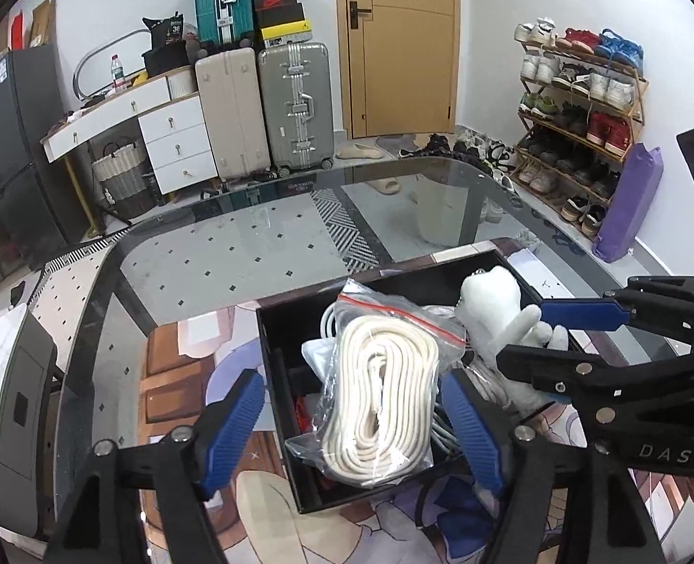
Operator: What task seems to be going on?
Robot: Picking up or placing a bagged cord
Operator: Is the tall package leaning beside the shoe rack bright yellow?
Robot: No, the tall package beside the shoe rack is purple.
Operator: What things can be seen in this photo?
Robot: There is a glass table with an open box of cords and a soft white item, along with suitcases, a desk, a door and a rack of shoes.
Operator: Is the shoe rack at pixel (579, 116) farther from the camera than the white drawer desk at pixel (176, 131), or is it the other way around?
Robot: white drawer desk
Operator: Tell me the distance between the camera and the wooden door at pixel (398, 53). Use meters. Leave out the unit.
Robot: 1.594
